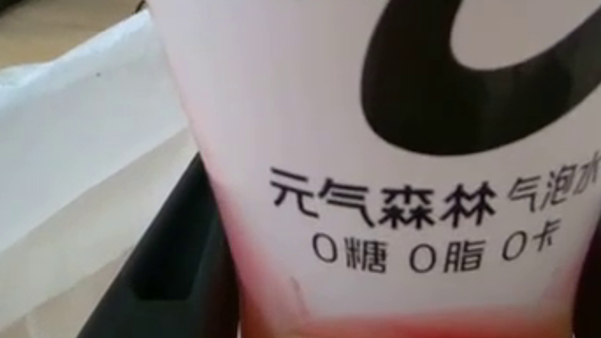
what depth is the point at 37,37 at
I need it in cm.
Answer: 39.1 cm
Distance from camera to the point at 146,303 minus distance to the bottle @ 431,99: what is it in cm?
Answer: 2.4 cm
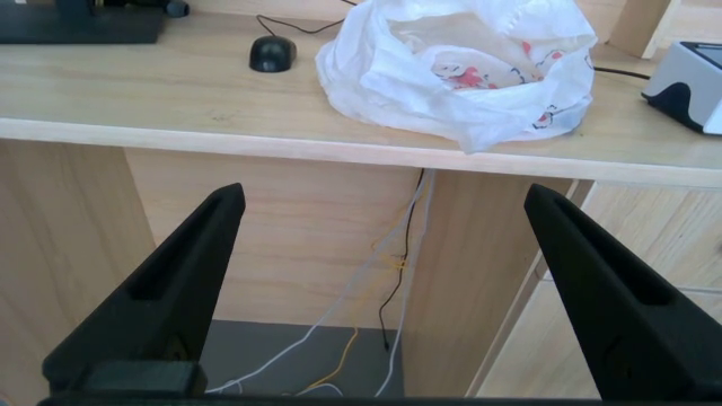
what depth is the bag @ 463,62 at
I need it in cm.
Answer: 47.7 cm
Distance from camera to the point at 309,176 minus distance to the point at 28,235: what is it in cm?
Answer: 24.0 cm
